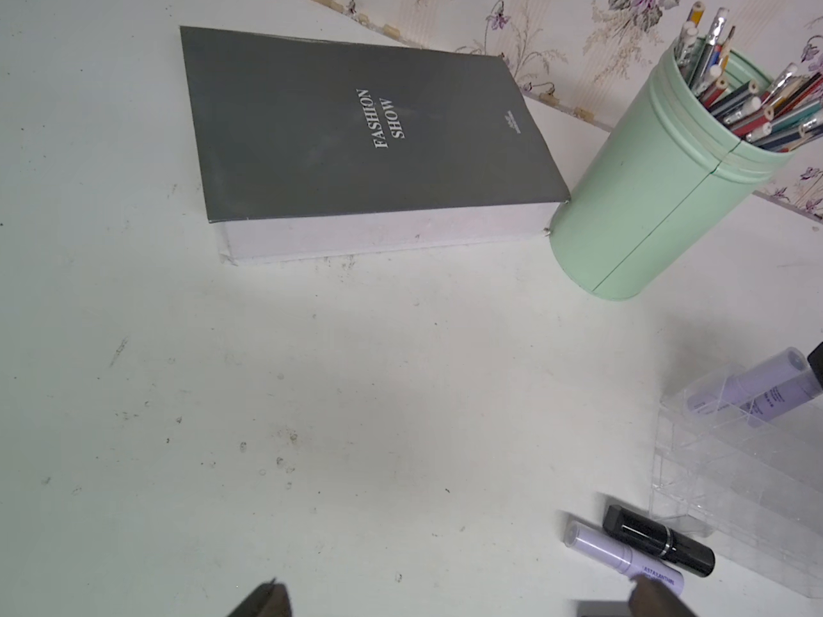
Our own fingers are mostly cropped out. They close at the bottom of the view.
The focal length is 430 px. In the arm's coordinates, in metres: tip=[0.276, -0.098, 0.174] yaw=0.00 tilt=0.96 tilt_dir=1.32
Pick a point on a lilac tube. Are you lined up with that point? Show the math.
Lilac tube: at (592, 543)
Going straight down, the gripper lands at: (360, 587)
Gap right in the picture ≈ 0.142 m
Gap up in the picture ≈ 0.024 m
Picture right, in the arm's axes = (cos(yaw), sin(yaw)) = (cos(0.00), sin(0.00)) = (1.000, 0.000)
Picture up, in the arm's axes = (-sin(yaw), cos(yaw)) = (0.000, 1.000)
Move = gap right × picture right + gap up × picture up = 0.142 × (1.000, 0.000) + 0.024 × (0.000, 1.000) = (0.142, 0.024) m
Target = tip + move = (0.276, -0.098) + (0.142, 0.024) = (0.418, -0.074) m
Length of the move = √(0.142² + 0.024²) = 0.144 m
Lined up (within 0.02 m)? 0.144 ≥ 0.02, so no
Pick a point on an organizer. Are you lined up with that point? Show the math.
Organizer: at (673, 169)
Going straight down, the gripper lands at: (360, 587)
Gap right in the picture ≈ 0.161 m
Gap up in the picture ≈ 0.228 m
Picture right, in the arm's axes = (cos(yaw), sin(yaw)) = (cos(0.00), sin(0.00)) = (1.000, 0.000)
Picture up, in the arm's axes = (-sin(yaw), cos(yaw)) = (0.000, 1.000)
Move = gap right × picture right + gap up × picture up = 0.161 × (1.000, 0.000) + 0.228 × (0.000, 1.000) = (0.161, 0.228) m
Target = tip + move = (0.276, -0.098) + (0.161, 0.228) = (0.437, 0.130) m
Length of the move = √(0.161² + 0.228²) = 0.279 m
Lined up (within 0.02 m)? 0.279 ≥ 0.02, so no
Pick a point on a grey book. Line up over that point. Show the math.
Grey book: at (366, 148)
Going straight down, the gripper lands at: (360, 587)
Gap right in the picture ≈ -0.028 m
Gap up in the picture ≈ 0.271 m
Picture right, in the arm's axes = (cos(yaw), sin(yaw)) = (cos(0.00), sin(0.00)) = (1.000, 0.000)
Picture up, in the arm's axes = (-sin(yaw), cos(yaw)) = (0.000, 1.000)
Move = gap right × picture right + gap up × picture up = -0.028 × (1.000, 0.000) + 0.271 × (0.000, 1.000) = (-0.028, 0.271) m
Target = tip + move = (0.276, -0.098) + (-0.028, 0.271) = (0.248, 0.173) m
Length of the move = √((-0.028)² + 0.271²) = 0.272 m
Already lined up (within 0.02 m)? 0.272 ≥ 0.02, so no
